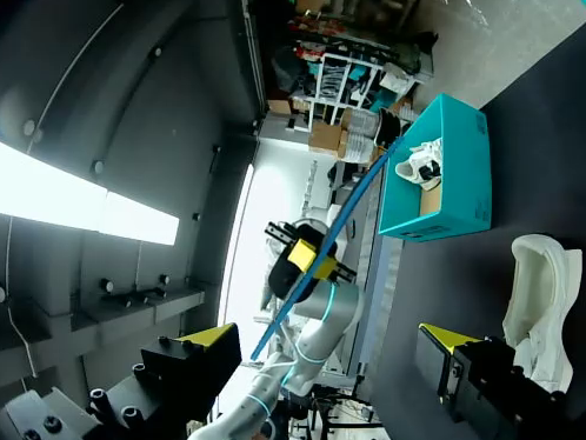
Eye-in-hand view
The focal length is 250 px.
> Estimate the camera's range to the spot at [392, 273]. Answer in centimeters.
90.3 cm.
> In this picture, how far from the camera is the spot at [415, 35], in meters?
2.440 m.
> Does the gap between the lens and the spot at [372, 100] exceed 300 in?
No.
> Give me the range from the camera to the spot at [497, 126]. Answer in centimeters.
38.8 cm.
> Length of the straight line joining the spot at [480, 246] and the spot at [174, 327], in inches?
207.4 in.
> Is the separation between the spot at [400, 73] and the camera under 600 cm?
Yes.
